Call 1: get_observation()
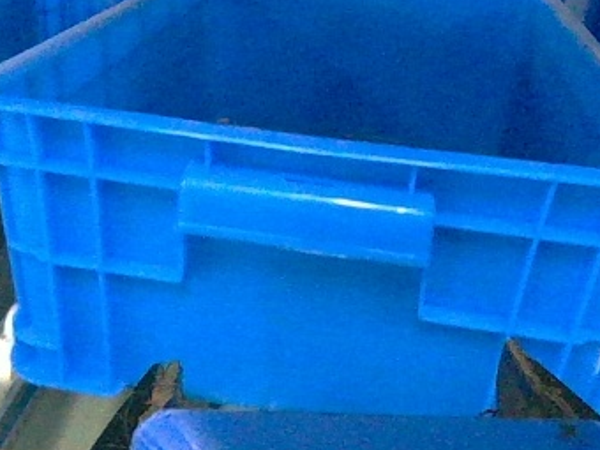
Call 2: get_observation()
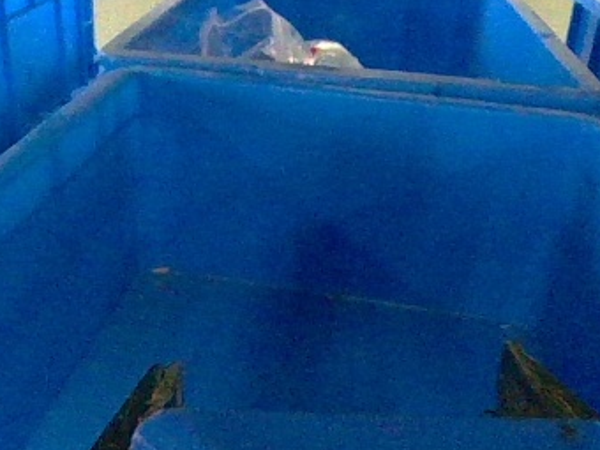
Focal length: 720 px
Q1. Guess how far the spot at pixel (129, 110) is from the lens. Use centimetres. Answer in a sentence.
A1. It's about 46.1 centimeters away.

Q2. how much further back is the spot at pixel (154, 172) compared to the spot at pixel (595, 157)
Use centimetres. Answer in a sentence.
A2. The gap is 7.8 centimeters.

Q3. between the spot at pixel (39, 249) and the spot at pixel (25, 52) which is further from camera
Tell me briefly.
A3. the spot at pixel (25, 52)

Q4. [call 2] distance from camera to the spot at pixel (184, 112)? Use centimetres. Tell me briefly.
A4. Maybe 47.4 centimeters.

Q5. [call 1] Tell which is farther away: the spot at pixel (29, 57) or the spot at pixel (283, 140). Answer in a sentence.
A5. The spot at pixel (29, 57) is farther.

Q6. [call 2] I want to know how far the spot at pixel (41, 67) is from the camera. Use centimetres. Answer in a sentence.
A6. I'd say 76.7 centimeters.

